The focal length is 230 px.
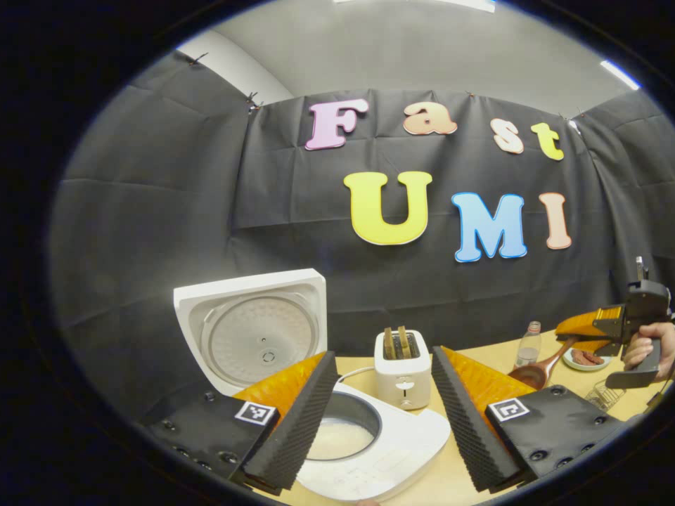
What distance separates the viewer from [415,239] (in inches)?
34.00

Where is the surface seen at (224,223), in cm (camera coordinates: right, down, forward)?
(-51.8, -14.8, 92.0)

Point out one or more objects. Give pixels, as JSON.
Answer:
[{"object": "rice cooker", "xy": [356, 443]}, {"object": "mesh holder", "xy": [605, 395]}]

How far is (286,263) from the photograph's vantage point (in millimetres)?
940

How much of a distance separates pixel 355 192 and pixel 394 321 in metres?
0.638

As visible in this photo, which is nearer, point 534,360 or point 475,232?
point 534,360

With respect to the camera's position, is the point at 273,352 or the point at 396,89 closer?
the point at 273,352

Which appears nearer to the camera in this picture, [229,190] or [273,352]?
[273,352]

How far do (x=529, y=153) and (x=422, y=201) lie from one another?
0.703m

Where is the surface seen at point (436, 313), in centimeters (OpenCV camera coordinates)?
(41.8, 29.6, 85.8)

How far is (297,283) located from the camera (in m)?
0.364

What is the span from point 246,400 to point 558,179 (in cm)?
140.9

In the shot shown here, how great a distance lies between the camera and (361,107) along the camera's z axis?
35.41 inches

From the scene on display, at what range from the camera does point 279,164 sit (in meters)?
0.959

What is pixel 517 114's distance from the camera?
0.694 metres

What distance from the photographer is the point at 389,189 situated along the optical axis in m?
0.891

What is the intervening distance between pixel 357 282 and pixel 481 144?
0.942 meters

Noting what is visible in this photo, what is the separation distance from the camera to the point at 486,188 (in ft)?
2.600
